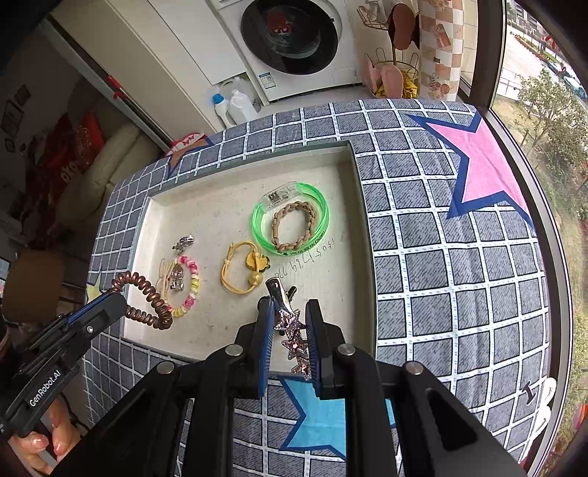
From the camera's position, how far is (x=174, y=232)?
0.283 meters

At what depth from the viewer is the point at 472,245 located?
161mm

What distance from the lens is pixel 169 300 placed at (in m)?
0.245

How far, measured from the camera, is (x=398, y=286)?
17.6cm

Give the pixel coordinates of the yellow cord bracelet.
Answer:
(243, 273)

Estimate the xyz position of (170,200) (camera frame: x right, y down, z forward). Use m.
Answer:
(-0.174, -0.074, 0.297)

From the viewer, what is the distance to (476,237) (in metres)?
0.161

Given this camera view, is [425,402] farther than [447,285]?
No

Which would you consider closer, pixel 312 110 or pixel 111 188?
pixel 312 110

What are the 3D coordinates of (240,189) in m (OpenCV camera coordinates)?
(-0.057, -0.075, 0.266)

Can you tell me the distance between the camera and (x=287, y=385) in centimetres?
17.7

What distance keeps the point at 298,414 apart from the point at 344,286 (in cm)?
12.5

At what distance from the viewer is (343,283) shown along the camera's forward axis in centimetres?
19.0

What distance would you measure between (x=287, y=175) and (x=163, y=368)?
0.756ft

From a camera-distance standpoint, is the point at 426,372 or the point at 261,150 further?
the point at 261,150

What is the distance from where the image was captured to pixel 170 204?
30.4cm

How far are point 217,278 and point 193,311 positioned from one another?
0.049 m

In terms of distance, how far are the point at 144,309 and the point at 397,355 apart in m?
0.306

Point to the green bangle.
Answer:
(290, 218)
